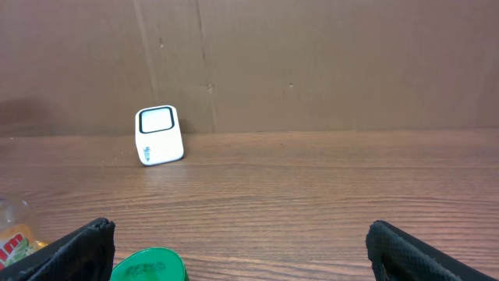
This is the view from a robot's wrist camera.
To widen the gap between the bottle at <21, 243> and the green lid, which way in the picture should the bottle at <21, 243> be slid, right or left? Answer in JSON.
Answer: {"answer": "left"}
Is it wrong to say that the bottle at <21, 243> sits left of the green lid from the camera's point of view? Answer in JSON.
Answer: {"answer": "no"}
